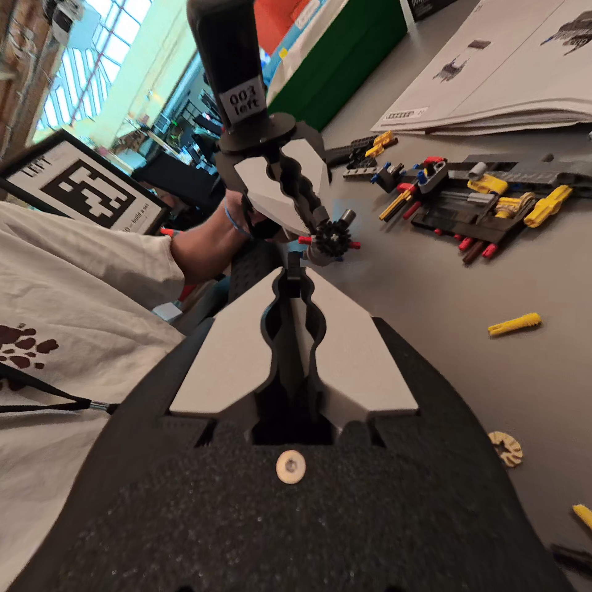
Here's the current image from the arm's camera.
Input: How far is the yellow pin at pixel column 514, row 324 away from pixel column 527, row 199?
[A] 5.0 inches
[B] 2.9 inches
Output: B
Input: Tell me by how much pixel column 505, row 199 is farther from the camera than the yellow pin at pixel column 514, row 324.
[A] 1.2 inches
[B] 2.5 inches
Output: A
Input: the depth at the tan gear at pixel column 508, row 447?
[A] 1.0 inches
[B] 4.1 inches
[C] 2.5 inches
[D] 1.6 inches
Output: B
Input: Depth to pixel column 527, row 199, please.
[A] 1.3 inches
[B] 2.6 inches
[C] 5.5 inches
[D] 0.6 inches
Output: C
Input: Out of pixel column 14, row 109 and pixel column 548, row 341, which one is the farther away?
[A] pixel column 14, row 109
[B] pixel column 548, row 341
Output: A
Input: camera to pixel column 281, row 281 distance pls
[A] 8.2 inches
[B] 2.8 inches
[C] 4.8 inches
[D] 14.1 inches
Output: C
